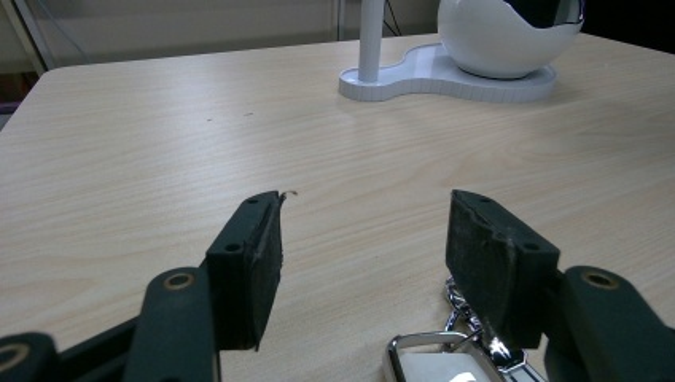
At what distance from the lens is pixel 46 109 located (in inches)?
11.63

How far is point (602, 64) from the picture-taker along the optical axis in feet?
1.504

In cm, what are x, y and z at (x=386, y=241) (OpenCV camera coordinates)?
(2.6, 2.6, 18.5)

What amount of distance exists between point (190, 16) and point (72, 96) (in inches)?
44.57

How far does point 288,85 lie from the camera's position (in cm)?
36.1

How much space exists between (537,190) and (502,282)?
18.1 centimetres

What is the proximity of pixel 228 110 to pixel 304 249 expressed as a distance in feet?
0.597

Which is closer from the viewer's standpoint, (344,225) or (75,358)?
(75,358)

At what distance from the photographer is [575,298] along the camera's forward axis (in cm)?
6.1

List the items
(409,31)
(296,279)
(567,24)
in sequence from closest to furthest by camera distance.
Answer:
(296,279) < (567,24) < (409,31)

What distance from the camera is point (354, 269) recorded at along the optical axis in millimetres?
168

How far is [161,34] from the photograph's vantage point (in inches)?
49.04

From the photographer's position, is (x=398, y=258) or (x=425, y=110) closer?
(x=398, y=258)

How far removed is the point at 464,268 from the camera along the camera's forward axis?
93mm

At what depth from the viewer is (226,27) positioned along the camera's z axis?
1.348 meters

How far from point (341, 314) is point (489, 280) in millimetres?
82

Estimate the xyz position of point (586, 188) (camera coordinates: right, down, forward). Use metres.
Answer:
(0.167, -0.002, 0.231)

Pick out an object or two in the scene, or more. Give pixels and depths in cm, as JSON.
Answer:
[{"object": "silver keychain", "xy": [433, 362], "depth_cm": 12.3}]
